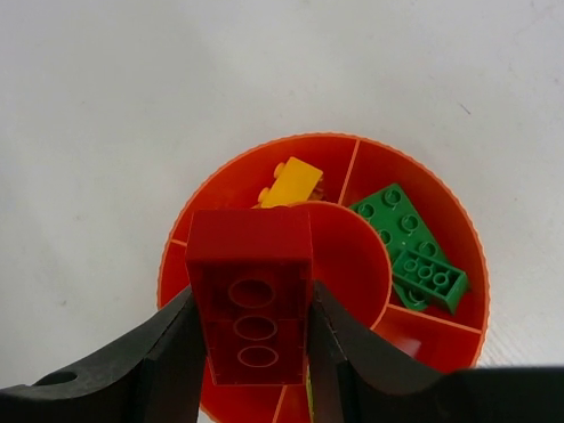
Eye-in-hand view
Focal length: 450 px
The camera sees the surface at (22, 204) at a depth of 0.34 meters.
In this photo, of the surface at (156, 387) and the surface at (347, 90), the one closer to the camera is the surface at (156, 387).
The estimated depth of the surface at (468, 326) from the camera is 0.20 meters.
Going straight from the surface at (177, 41) to the surface at (33, 202) covers 0.17 meters.
The 3D distance between the surface at (453, 66) and the surface at (22, 204) comes to 0.34 meters.
The depth at the surface at (453, 66) is 0.33 meters.
Looking through the camera, the surface at (177, 41) is about 0.36 meters away.
